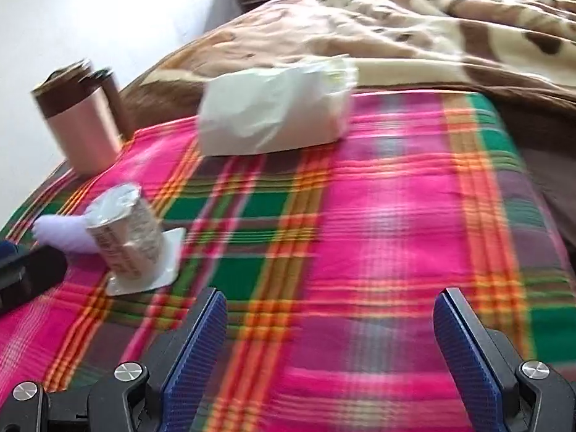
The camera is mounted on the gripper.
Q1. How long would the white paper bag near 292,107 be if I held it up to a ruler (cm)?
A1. about 14.4cm

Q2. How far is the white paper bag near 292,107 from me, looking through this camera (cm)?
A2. about 31.6cm

